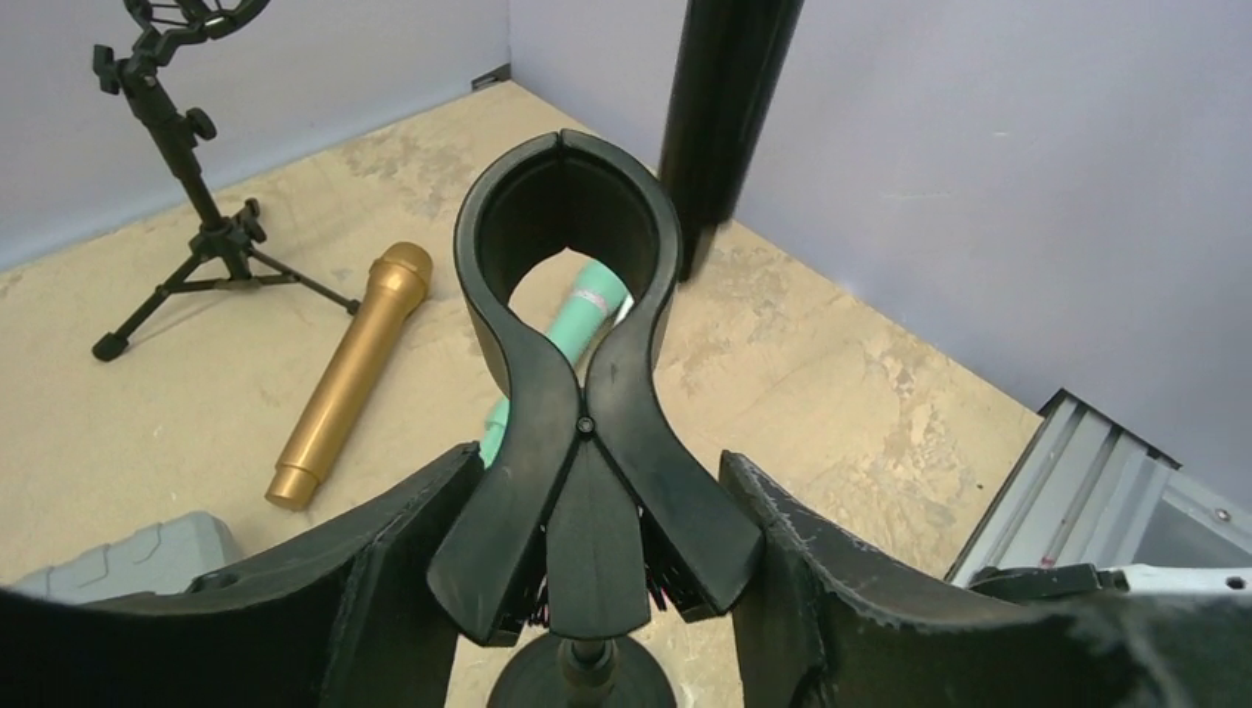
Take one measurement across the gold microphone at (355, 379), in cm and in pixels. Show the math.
Actual span ≈ 3.5 cm
Opposite edges: (328, 366), (373, 388)
Span in pixels = sqrt((373 - 328)^2 + (388 - 366)^2) = 50 px
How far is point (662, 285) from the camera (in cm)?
11.8
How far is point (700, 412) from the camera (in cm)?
50.4
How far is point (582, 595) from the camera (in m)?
0.09
